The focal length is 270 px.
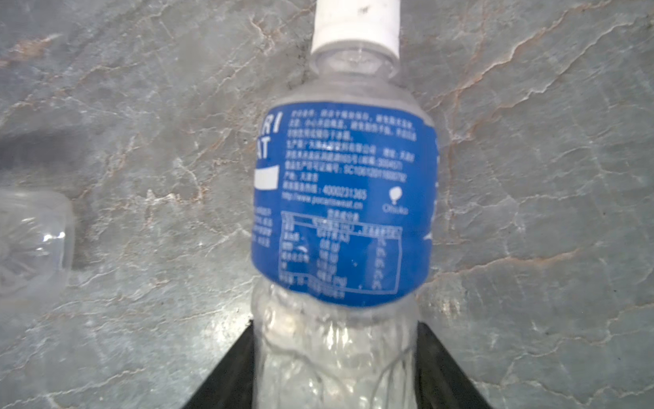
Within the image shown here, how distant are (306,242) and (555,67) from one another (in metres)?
0.150

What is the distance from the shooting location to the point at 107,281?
170 mm

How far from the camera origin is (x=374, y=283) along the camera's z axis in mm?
66

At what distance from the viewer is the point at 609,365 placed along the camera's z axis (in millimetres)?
129

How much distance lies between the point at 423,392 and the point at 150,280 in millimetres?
158

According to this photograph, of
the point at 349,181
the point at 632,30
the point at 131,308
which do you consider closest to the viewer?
the point at 349,181

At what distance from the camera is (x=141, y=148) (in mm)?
161

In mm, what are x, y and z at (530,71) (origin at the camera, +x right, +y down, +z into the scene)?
(102, -63, 126)

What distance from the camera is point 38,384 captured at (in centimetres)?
18.1

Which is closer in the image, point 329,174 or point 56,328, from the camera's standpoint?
point 329,174

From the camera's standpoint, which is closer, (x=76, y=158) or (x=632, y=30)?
(x=632, y=30)

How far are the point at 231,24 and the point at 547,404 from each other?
251 mm

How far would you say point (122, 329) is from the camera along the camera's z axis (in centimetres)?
17.0

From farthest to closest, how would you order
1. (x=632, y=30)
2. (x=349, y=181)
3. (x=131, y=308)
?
(x=131, y=308)
(x=632, y=30)
(x=349, y=181)

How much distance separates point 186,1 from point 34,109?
0.387 ft

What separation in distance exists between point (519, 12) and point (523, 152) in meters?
0.066

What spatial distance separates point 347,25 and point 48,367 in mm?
254

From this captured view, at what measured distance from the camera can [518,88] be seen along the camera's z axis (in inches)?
5.03

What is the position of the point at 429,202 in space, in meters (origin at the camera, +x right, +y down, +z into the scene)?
(0.029, -0.001, 0.073)

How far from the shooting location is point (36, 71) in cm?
17.0

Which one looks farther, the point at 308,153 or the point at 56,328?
the point at 56,328

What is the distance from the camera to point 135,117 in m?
0.161

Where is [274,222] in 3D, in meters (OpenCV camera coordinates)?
(-0.014, 0.004, 0.071)
